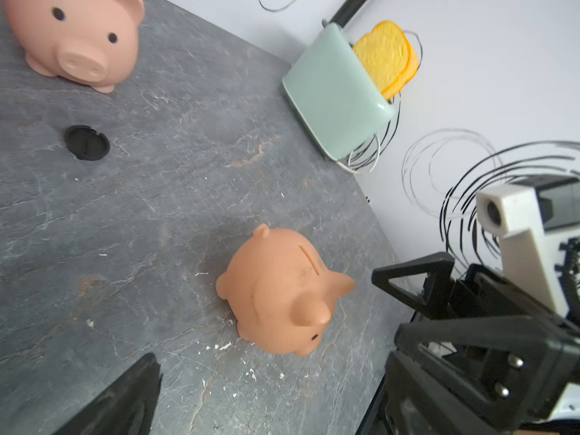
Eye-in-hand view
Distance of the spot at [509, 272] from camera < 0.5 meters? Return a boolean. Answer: True
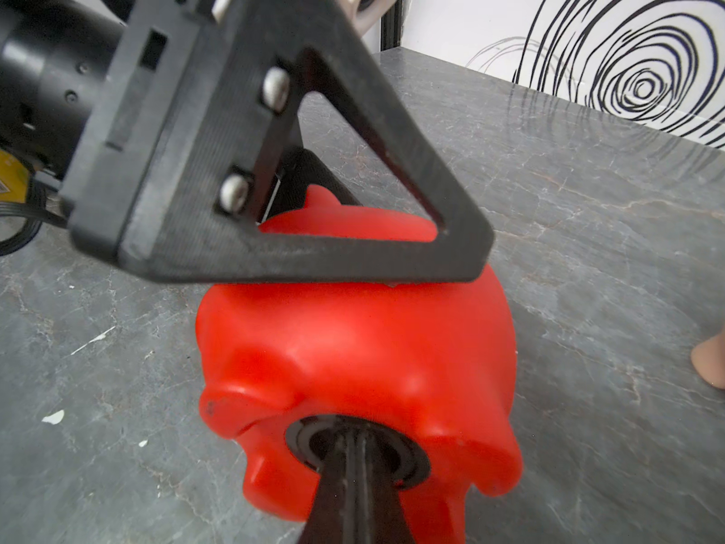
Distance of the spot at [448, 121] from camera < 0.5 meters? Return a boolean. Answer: True
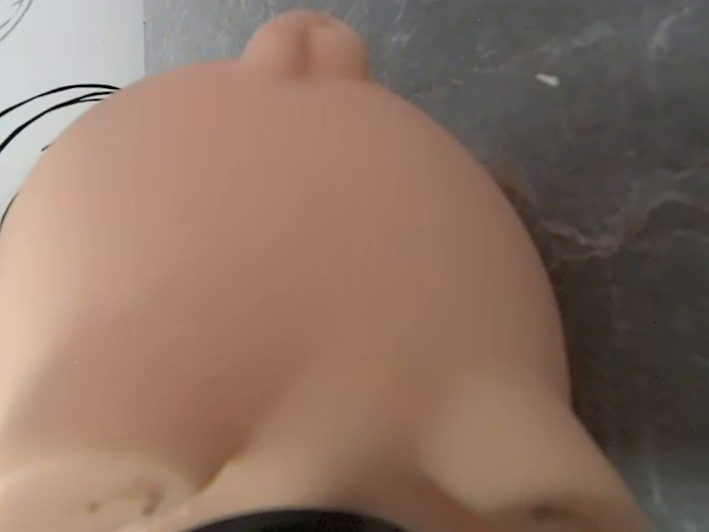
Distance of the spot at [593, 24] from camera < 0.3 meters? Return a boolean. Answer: True
